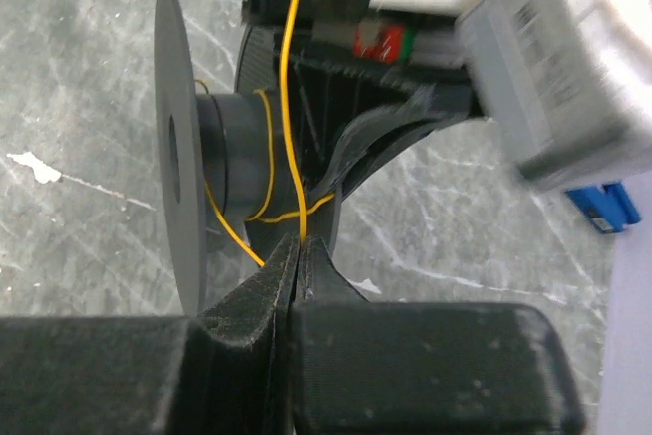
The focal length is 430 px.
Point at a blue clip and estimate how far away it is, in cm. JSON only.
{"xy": [604, 205], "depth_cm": 48.0}
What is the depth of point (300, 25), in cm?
15.5
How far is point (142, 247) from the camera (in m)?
0.349
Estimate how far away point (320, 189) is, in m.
0.207
